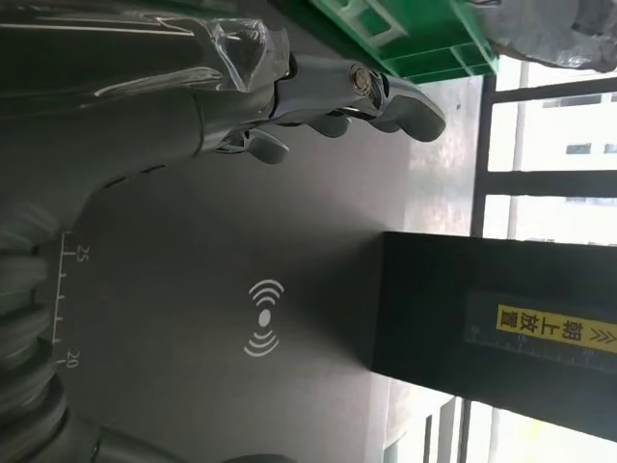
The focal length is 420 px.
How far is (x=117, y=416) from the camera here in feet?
0.616

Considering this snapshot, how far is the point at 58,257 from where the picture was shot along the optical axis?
0.163 meters

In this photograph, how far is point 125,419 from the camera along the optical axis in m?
0.191

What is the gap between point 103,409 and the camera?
0.182 meters

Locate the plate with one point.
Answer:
(217,288)

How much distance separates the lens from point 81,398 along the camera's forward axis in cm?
17.4
